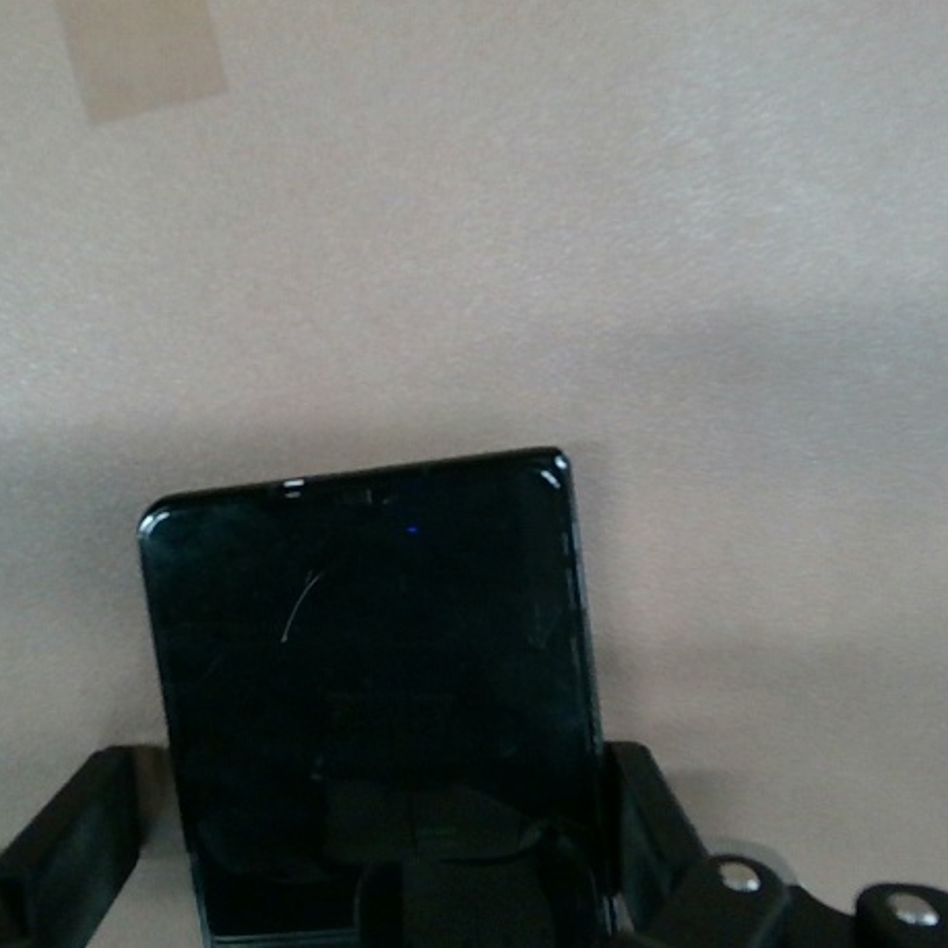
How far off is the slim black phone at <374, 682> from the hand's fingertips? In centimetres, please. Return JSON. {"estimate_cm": 4.5}
